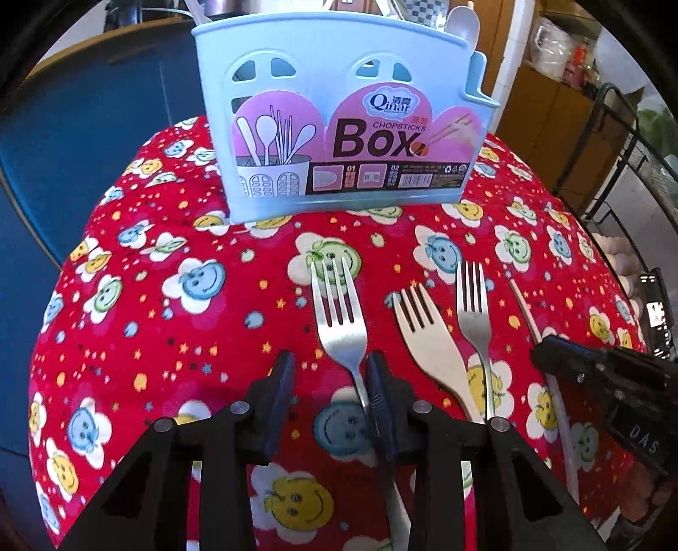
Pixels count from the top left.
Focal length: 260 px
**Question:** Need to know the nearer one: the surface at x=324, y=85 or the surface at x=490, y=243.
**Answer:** The surface at x=324, y=85.

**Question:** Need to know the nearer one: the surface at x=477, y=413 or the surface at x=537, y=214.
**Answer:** The surface at x=477, y=413.

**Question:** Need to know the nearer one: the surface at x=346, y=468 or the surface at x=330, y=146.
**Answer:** The surface at x=346, y=468.

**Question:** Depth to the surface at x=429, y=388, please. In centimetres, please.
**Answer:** Around 11.5 cm.

